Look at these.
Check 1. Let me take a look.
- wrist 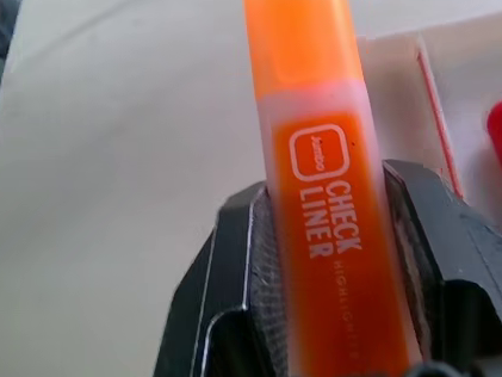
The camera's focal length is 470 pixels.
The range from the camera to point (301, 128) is 9.4 cm.
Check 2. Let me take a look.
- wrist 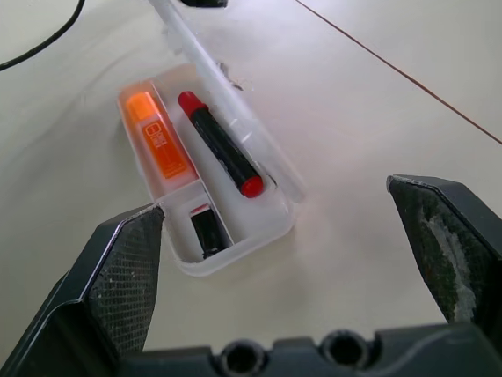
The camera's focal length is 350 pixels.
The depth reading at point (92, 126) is 32.0 cm.
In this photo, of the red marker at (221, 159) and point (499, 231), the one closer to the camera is point (499, 231).
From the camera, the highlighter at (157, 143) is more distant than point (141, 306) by 19.4 cm.
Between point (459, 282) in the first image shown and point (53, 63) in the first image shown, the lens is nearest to point (459, 282) in the first image shown.
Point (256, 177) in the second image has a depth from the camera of 24.0 cm.
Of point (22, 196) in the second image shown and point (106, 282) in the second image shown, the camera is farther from point (22, 196) in the second image shown.
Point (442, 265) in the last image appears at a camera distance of 7.6 cm.
